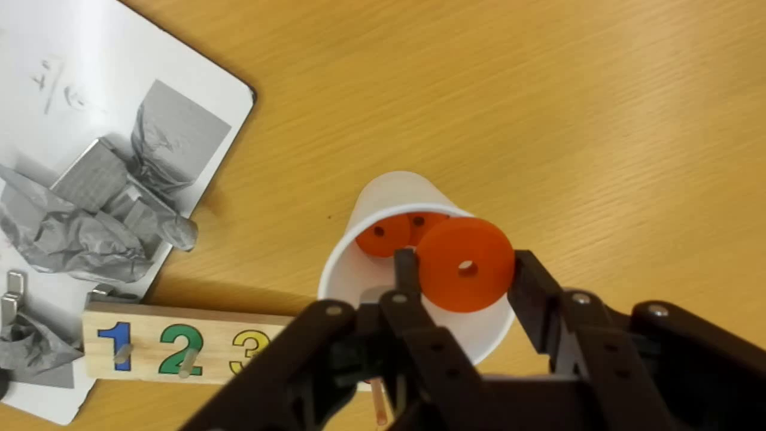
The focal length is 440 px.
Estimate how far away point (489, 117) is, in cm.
27.2
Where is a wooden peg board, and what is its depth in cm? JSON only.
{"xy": [216, 352], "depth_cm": 29.1}
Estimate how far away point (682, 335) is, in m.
0.108
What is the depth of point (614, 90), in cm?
27.1
